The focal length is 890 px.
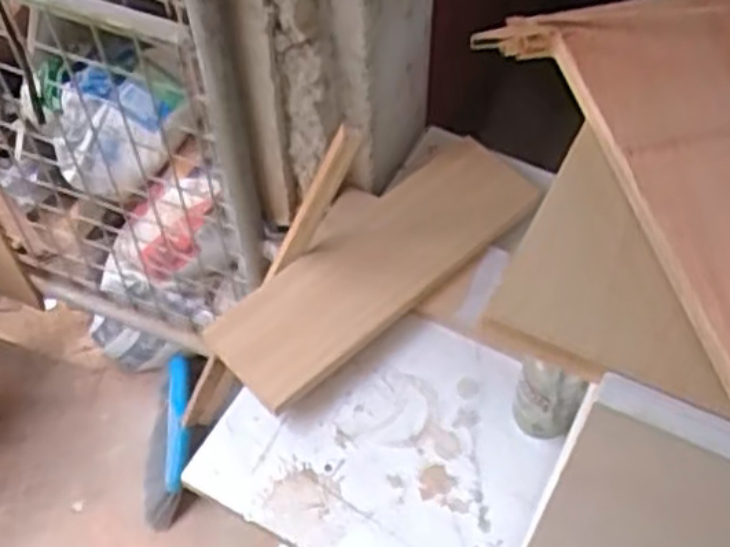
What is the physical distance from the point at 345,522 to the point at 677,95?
51.1cm

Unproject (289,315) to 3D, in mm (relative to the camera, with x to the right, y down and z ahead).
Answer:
(-79, 44, 924)

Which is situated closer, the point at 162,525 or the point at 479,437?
the point at 479,437

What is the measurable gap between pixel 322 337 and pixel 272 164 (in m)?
0.217

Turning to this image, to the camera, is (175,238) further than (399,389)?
Yes

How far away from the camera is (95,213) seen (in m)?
1.394

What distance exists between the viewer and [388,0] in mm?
856

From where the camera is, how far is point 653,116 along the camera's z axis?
19.78 inches

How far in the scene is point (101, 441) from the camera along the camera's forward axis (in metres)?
1.577

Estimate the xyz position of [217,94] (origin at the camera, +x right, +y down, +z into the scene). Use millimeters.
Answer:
(-149, -181, 896)

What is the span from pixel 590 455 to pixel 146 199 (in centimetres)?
91.2

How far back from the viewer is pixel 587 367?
447 mm

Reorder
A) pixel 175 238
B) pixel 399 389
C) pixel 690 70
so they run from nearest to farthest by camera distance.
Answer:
1. pixel 690 70
2. pixel 399 389
3. pixel 175 238

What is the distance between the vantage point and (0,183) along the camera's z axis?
1.476 metres

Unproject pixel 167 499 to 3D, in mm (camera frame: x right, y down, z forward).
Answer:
(-305, 349, 1366)

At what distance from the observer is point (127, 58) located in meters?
1.196

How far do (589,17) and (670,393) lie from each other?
25.8cm

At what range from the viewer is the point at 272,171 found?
39.63 inches

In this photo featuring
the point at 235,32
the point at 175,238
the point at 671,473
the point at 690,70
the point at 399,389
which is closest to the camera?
the point at 671,473

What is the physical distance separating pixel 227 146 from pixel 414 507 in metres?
0.435

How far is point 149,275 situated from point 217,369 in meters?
0.235

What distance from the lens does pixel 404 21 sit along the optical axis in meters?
0.925
